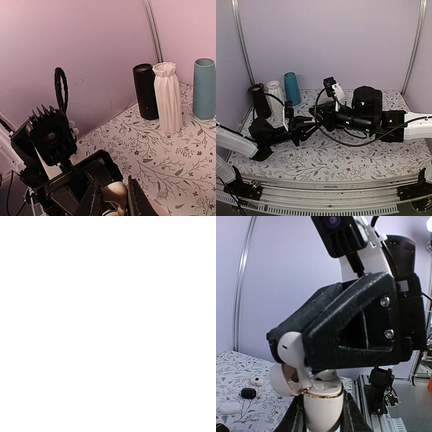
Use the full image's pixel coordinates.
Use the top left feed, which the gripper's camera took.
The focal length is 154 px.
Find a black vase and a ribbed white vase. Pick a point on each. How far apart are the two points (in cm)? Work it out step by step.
Black vase: at (146, 90), depth ~ 53.7 cm
Ribbed white vase: at (167, 96), depth ~ 42.9 cm
Difference in the image plane ~ 4.9 cm
Depth difference = 53.7 - 42.9 = 10.8 cm
Straight-line distance = sqrt(difference in the image plane**2 + depth difference**2) = sqrt(4.9**2 + 10.8**2) = 11.9 cm
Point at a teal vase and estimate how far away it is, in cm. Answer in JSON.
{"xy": [204, 88], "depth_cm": 43.7}
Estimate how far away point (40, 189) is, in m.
0.138
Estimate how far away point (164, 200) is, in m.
0.334
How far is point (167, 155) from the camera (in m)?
0.450
